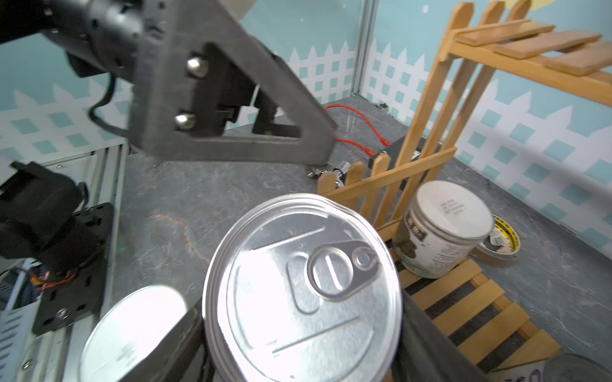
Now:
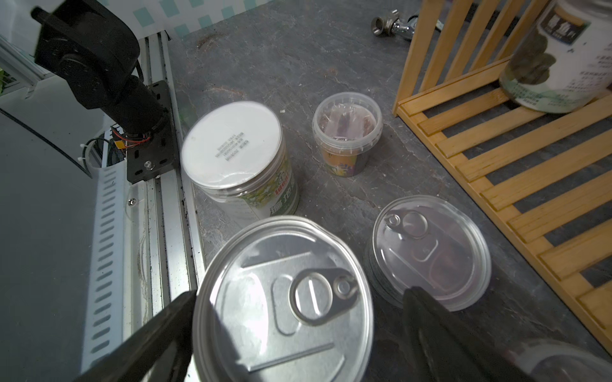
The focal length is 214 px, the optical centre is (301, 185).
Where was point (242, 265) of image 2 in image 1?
moved
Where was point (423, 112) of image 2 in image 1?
hidden
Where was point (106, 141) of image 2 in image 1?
[23, 271]
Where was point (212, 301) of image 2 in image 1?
moved
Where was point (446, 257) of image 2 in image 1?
out of view
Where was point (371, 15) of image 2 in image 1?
[308, 156]
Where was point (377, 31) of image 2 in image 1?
[310, 173]
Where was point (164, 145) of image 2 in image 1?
[89, 284]
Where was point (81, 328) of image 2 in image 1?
out of view
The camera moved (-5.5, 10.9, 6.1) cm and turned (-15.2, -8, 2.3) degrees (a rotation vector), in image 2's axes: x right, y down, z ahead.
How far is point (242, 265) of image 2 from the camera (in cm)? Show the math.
In image 1: it moved, so can't triangulate
Estimated depth ≈ 9.6 cm
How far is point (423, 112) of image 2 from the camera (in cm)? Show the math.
In image 1: hidden, so can't triangulate
Estimated depth ≈ 27.4 cm
